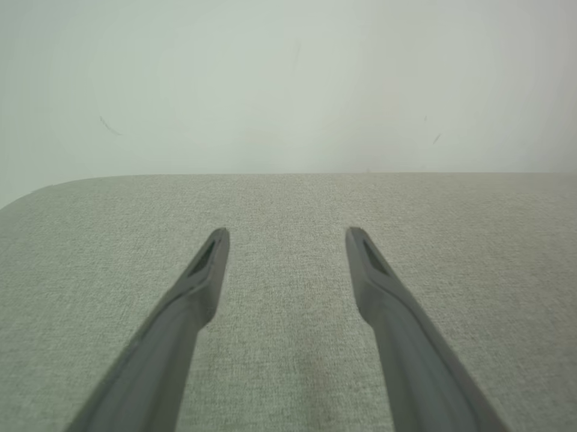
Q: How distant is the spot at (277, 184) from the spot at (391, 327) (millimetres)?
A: Approx. 267 mm
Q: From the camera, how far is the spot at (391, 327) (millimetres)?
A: Approx. 67 mm
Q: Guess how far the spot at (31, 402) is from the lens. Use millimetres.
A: Approx. 122 mm
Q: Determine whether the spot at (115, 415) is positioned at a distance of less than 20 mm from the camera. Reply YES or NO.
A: NO
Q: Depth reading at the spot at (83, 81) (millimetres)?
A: Approx. 436 mm
